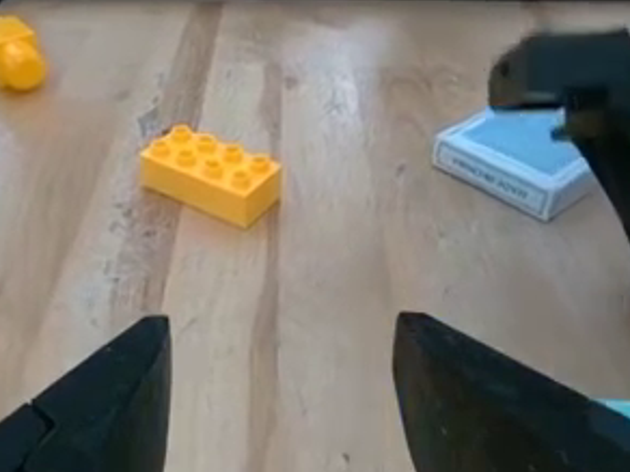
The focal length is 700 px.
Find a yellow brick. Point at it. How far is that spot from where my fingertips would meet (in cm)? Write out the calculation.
Where the fingertips would meet: at (282, 339), depth ≈ 10.9 cm
Yellow brick: at (221, 177), depth ≈ 32.3 cm
Ahead = object depth - fingertip depth = 32.3 - 10.9 = 21.4 cm
Right of the fingertips ≈ -0.7 cm
Down from the fingertips ≈ -3.8 cm
Straight-line distance = sqrt(ahead^2 + right^2 + down^2) = sqrt(21.4^2 + (-0.7)^2 + (-3.8)^2) = 21.7 cm
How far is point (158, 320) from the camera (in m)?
0.104
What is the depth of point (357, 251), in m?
0.310
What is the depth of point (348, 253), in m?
0.308
